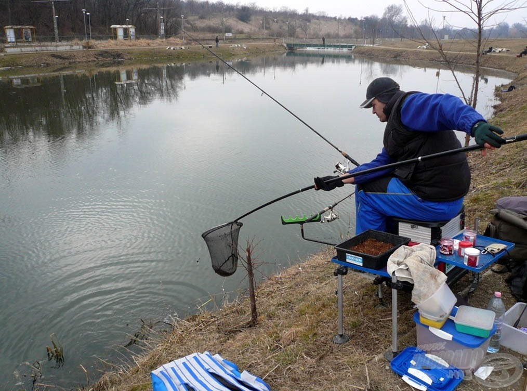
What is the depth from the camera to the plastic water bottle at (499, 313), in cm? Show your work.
Opposite edges: (496, 291), (496, 352)
True size across the view ~ 34.8 cm
Apparent size = 352 - 291 = 61 px
Focal length ~ 460 px
Distance from the camera = focal length * true size / apparent size = 460 * 34.8 / 61 = 262.4 cm
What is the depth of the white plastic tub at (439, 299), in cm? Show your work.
Opposite edges: (420, 314), (450, 289)
True size across the view ~ 20.5 cm
Apparent size = sqrt((450 - 420)**2 + (314 - 289)**2) = 39 px
Distance from the camera = focal length * true size / apparent size = 460 * 20.5 / 39 = 241.8 cm
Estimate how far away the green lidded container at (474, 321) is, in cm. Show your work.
Opposite edges: (454, 317), (494, 325)
True size across the view ~ 21.2 cm
Apparent size = sqrt((494 - 454)**2 + (325 - 317)**2) = 41 px
Distance from the camera = focal length * true size / apparent size = 460 * 21.2 / 41 = 237.9 cm
